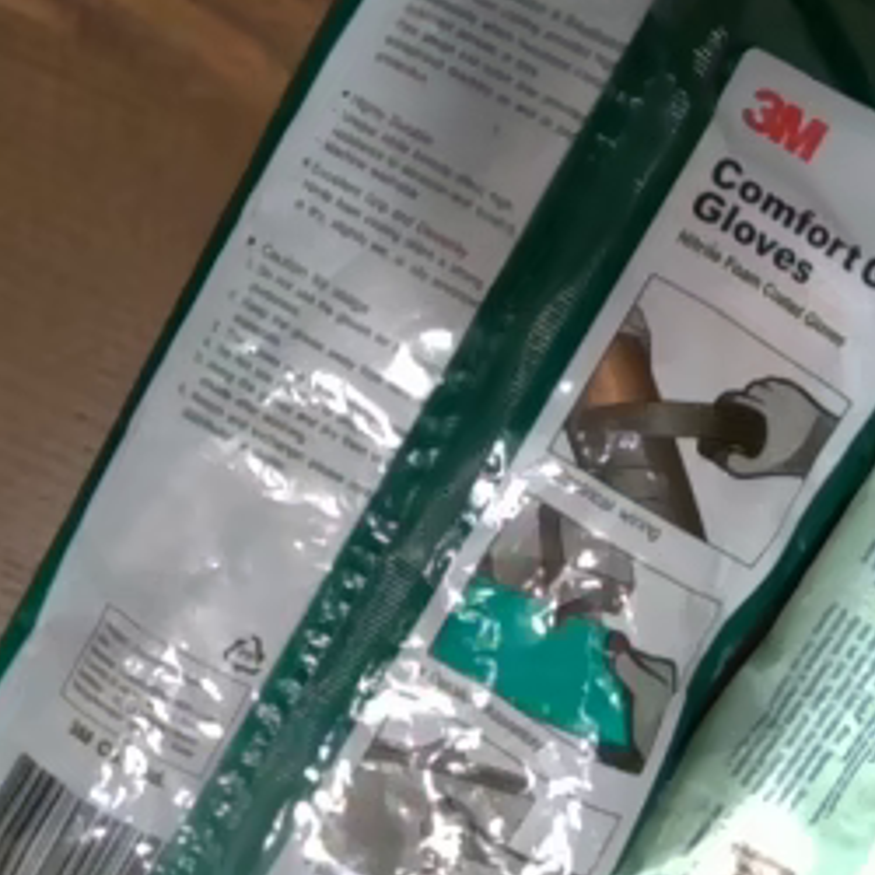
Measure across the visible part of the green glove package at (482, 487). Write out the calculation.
True size ≈ 12.8 cm
Edges: (184, 303), (737, 646)
Size in pixels = sqrt((737 - 184)^2 + (646 - 303)^2) = 651 px
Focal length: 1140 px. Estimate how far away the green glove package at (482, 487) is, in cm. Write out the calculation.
Distance = focal length * true size / size in pixels = 1140 * 12.8 / 651 = 22.4 cm
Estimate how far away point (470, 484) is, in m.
0.220
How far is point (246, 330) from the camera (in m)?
0.224
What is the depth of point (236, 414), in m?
0.225
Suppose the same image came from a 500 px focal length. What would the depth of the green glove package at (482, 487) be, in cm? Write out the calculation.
Distance = focal length * true size / size in pixels = 500 * 12.8 / 651 = 9.8 cm
